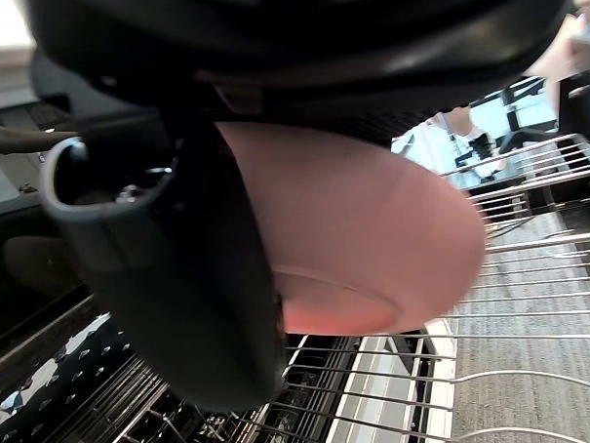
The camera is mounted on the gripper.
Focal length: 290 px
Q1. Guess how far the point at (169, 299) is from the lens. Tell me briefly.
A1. The depth of the point at (169, 299) is 5.3 centimeters.

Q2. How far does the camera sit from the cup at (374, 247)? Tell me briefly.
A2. The range from the camera to the cup at (374, 247) is 8.3 centimeters.

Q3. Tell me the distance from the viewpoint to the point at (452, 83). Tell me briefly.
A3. The point at (452, 83) is at a depth of 5.2 centimeters.

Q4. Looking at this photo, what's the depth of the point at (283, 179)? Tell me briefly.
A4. From the lens, the point at (283, 179) is about 7.2 centimeters away.

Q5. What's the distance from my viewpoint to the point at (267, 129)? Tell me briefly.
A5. From where the picture was taken, the point at (267, 129) is about 6.9 centimeters away.

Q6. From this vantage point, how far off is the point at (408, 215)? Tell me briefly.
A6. From where the picture was taken, the point at (408, 215) is about 8.2 centimeters away.

